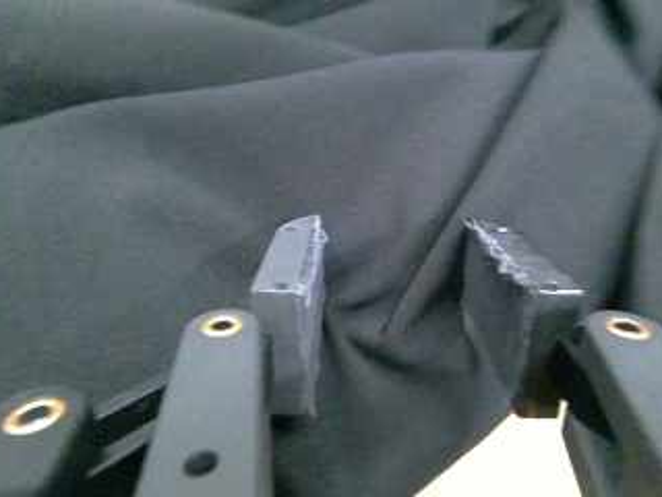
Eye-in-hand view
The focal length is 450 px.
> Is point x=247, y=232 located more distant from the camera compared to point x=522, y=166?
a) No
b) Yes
a) No
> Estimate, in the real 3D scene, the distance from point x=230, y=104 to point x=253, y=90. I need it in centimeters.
0.9 cm.
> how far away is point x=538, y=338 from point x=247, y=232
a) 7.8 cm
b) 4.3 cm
a) 7.8 cm
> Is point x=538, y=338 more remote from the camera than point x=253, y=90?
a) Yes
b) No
b) No
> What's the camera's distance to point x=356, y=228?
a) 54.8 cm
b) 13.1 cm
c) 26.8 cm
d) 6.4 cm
b) 13.1 cm
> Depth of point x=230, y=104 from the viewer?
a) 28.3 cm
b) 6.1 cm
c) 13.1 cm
c) 13.1 cm
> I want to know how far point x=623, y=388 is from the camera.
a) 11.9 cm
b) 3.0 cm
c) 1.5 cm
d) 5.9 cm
d) 5.9 cm
